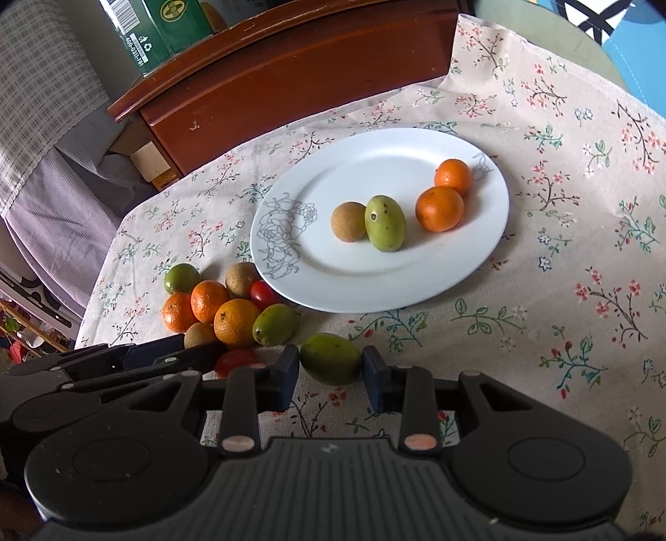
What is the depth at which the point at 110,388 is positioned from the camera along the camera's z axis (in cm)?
11.7

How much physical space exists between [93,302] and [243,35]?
37.2cm

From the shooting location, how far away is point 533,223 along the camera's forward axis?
18.0 cm

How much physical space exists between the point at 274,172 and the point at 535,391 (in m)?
0.321

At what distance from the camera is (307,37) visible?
0.906 ft

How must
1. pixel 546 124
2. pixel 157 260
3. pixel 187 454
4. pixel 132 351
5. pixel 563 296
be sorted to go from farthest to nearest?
pixel 157 260
pixel 546 124
pixel 132 351
pixel 563 296
pixel 187 454

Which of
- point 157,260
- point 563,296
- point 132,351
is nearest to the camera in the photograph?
point 563,296

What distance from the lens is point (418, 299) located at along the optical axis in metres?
0.169

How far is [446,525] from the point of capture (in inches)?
1.36

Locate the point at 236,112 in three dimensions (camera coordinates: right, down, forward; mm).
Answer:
(-120, -216, 348)

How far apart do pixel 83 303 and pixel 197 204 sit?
46.1cm

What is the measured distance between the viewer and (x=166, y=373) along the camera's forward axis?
0.143m

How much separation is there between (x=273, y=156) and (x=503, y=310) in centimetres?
29.8

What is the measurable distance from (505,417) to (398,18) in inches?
15.54

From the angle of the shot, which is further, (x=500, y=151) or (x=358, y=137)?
(x=358, y=137)

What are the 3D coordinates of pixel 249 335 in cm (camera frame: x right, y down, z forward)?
(-5.1, 3.6, 19.3)

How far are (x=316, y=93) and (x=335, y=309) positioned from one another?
29.7cm

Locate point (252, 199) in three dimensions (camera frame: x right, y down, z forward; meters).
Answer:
(-0.080, -0.084, 0.313)

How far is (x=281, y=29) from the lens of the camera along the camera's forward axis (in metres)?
0.255

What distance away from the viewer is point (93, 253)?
523mm

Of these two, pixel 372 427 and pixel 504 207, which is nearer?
pixel 372 427

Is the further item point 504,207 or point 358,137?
point 358,137

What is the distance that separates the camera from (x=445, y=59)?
0.984 feet
